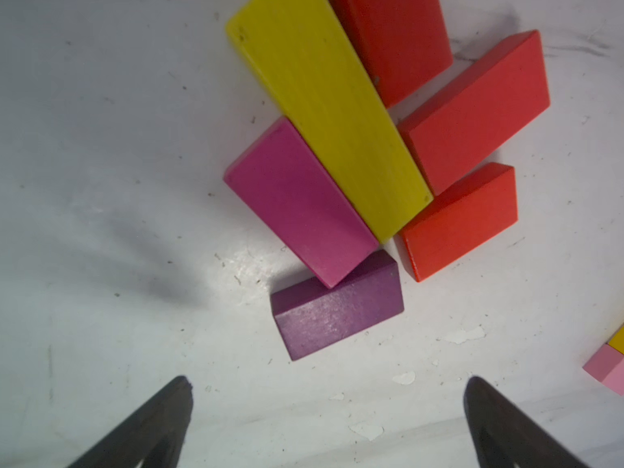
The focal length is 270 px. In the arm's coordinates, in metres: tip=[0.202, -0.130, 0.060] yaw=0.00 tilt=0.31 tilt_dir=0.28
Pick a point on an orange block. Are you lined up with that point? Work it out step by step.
Orange block: at (474, 211)
Where the gripper would land: (310, 331)
Gap right in the picture ≈ 0.077 m
Gap up in the picture ≈ 0.046 m
Picture right, in the arm's axes = (cos(yaw), sin(yaw)) = (cos(0.00), sin(0.00)) = (1.000, 0.000)
Picture up, in the arm's axes = (-sin(yaw), cos(yaw)) = (0.000, 1.000)
Move = gap right × picture right + gap up × picture up = 0.077 × (1.000, 0.000) + 0.046 × (0.000, 1.000) = (0.077, 0.046) m
Target = tip + move = (0.202, -0.130) + (0.077, 0.046) = (0.279, -0.084) m
Distance to move = √(0.077² + 0.046²) = 0.090 m
Lined up (within 0.02 m)? 0.090 ≥ 0.02, so no
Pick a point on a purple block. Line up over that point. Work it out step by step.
Purple block: at (319, 316)
Where the gripper would land: (310, 331)
Gap right in the picture ≈ 0.004 m
Gap up in the picture ≈ 0.006 m
Picture right, in the arm's axes = (cos(yaw), sin(yaw)) = (cos(0.00), sin(0.00)) = (1.000, 0.000)
Picture up, in the arm's axes = (-sin(yaw), cos(yaw)) = (0.000, 1.000)
Move = gap right × picture right + gap up × picture up = 0.004 × (1.000, 0.000) + 0.006 × (0.000, 1.000) = (0.004, 0.006) m
Target = tip + move = (0.202, -0.130) + (0.004, 0.006) = (0.206, -0.124) m
Distance to move = √(0.004² + 0.006²) = 0.007 m
Already lined up (within 0.02 m)? 0.007 < 0.02, so yes
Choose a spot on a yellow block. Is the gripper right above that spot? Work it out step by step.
Yellow block: at (290, 38)
Where the gripper would land: (310, 331)
Gap right in the picture ≈ -0.004 m
Gap up in the picture ≈ 0.102 m
Picture right, in the arm's axes = (cos(yaw), sin(yaw)) = (cos(0.00), sin(0.00)) = (1.000, 0.000)
Picture up, in the arm's axes = (-sin(yaw), cos(yaw)) = (0.000, 1.000)
Move = gap right × picture right + gap up × picture up = -0.004 × (1.000, 0.000) + 0.102 × (0.000, 1.000) = (-0.004, 0.102) m
Target = tip + move = (0.202, -0.130) + (-0.004, 0.102) = (0.198, -0.028) m
Distance to move = √((-0.004)² + 0.102²) = 0.102 m
Lined up (within 0.02 m)? 0.102 ≥ 0.02, so no
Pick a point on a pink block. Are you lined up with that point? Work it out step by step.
Pink block: at (279, 178)
Where the gripper would land: (310, 331)
Gap right in the picture ≈ -0.009 m
Gap up in the picture ≈ 0.064 m
Picture right, in the arm's axes = (cos(yaw), sin(yaw)) = (cos(0.00), sin(0.00)) = (1.000, 0.000)
Picture up, in the arm's axes = (-sin(yaw), cos(yaw)) = (0.000, 1.000)
Move = gap right × picture right + gap up × picture up = -0.009 × (1.000, 0.000) + 0.064 × (0.000, 1.000) = (-0.009, 0.064) m
Target = tip + move = (0.202, -0.130) + (-0.009, 0.064) = (0.193, -0.066) m
Distance to move = √((-0.009)² + 0.064²) = 0.065 m
Lined up (within 0.02 m)? 0.065 ≥ 0.02, so no
